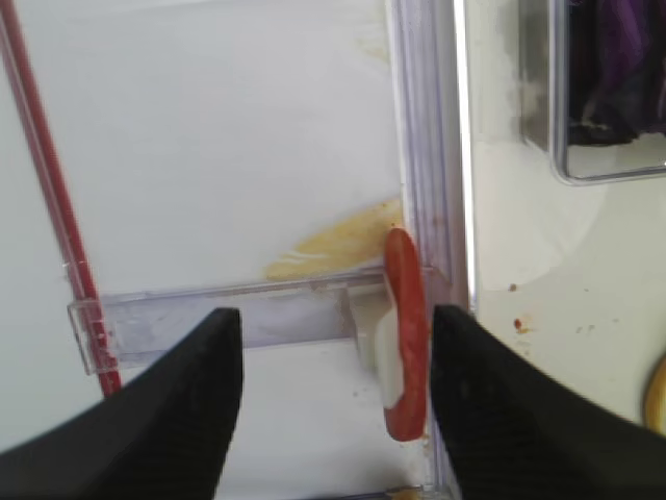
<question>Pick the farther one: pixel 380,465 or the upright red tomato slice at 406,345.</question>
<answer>Pixel 380,465.</answer>
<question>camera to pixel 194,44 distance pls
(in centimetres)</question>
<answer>Around 21.7 cm.</answer>
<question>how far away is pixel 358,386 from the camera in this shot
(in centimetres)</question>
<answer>Around 26.9 cm.</answer>
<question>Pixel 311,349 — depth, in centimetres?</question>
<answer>Around 26.2 cm.</answer>
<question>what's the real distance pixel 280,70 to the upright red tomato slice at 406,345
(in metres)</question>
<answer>Around 0.128 m.</answer>
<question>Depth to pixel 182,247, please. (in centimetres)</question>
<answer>Around 24.5 cm.</answer>
